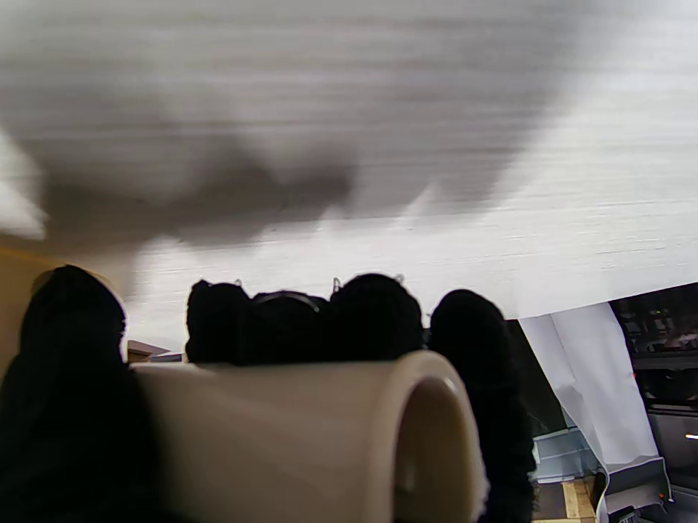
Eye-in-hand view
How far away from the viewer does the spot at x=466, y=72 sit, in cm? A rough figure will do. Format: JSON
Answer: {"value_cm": 6}
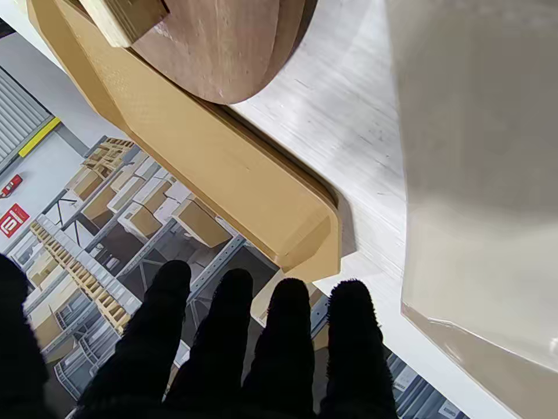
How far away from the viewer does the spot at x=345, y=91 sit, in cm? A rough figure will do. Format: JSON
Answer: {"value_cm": 16}
